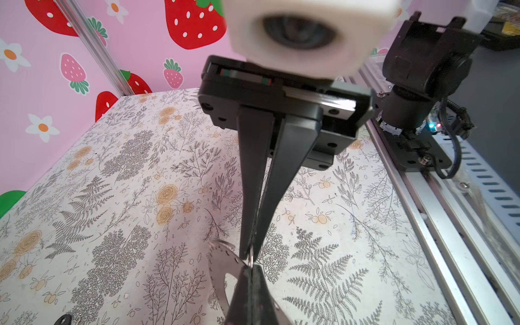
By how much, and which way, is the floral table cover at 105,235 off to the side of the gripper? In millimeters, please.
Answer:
234 mm to the left
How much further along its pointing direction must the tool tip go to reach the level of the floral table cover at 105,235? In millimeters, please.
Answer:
160 mm
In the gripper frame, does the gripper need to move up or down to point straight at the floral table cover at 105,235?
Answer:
down
